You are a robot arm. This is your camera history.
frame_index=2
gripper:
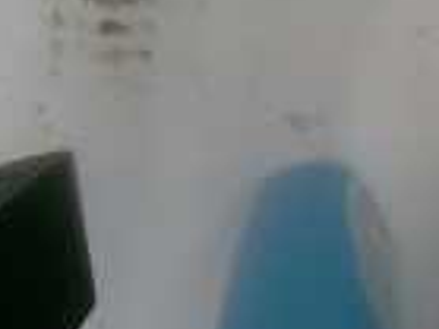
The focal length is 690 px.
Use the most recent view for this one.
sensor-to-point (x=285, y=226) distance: 9 in
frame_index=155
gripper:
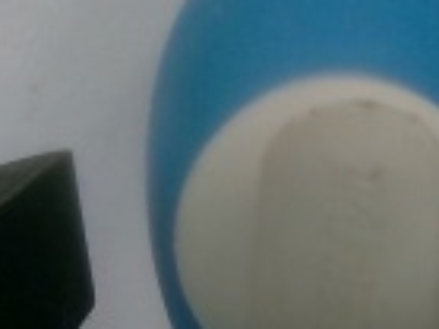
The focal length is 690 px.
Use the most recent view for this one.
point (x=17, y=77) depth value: 10 in
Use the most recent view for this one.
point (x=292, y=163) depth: 2 in
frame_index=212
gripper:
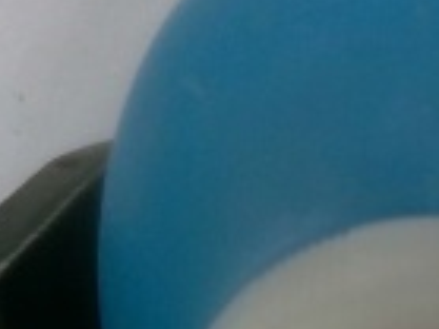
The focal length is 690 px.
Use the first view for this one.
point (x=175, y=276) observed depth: 12 in
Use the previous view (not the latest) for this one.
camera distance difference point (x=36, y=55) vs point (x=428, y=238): 8 in
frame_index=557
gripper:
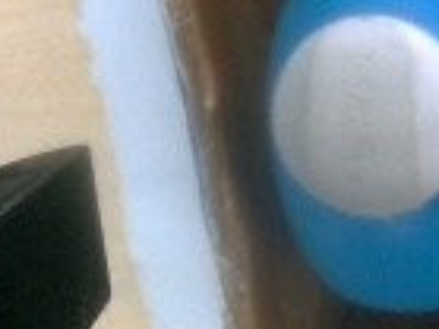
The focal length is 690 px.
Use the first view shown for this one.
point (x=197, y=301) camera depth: 12 in
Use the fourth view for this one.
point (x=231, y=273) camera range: 6 in
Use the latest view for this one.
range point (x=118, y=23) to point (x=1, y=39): 3 in
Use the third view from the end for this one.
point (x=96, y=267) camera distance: 11 in
